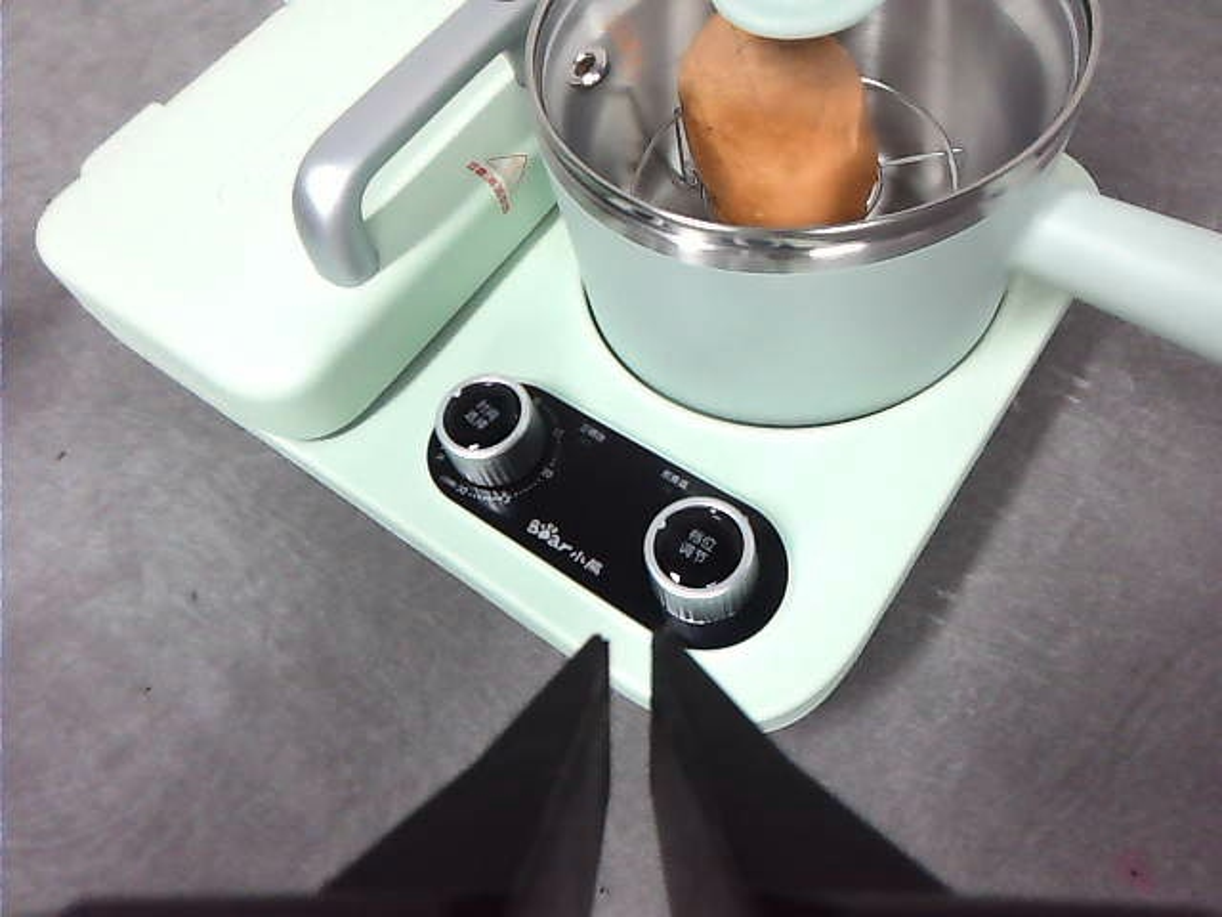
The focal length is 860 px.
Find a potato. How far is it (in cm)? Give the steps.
Location: (776, 125)
Opposite edges: (684, 121), (869, 121)
Apparent size = 869 − 684 = 185 px
Physical size ≈ 5.4 cm
Distance = focal length × physical size ÷ apparent size = 860 × 5.4 ÷ 185 = 25.1 cm
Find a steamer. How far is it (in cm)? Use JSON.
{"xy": [802, 327], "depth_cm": 24.1}
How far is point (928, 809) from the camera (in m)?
0.280
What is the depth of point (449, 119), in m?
0.319
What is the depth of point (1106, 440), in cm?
33.2
